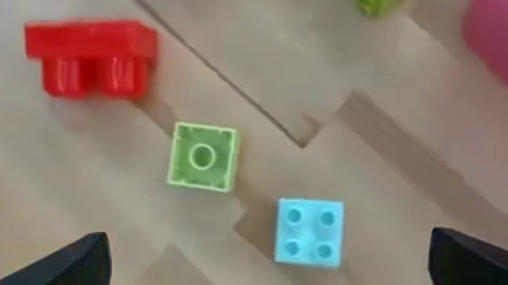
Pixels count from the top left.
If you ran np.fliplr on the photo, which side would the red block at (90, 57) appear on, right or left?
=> right
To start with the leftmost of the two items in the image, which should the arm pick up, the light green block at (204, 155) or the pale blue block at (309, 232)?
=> the light green block
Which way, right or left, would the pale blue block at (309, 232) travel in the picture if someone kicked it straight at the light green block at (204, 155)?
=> left
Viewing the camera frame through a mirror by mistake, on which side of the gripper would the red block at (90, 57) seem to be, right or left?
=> right
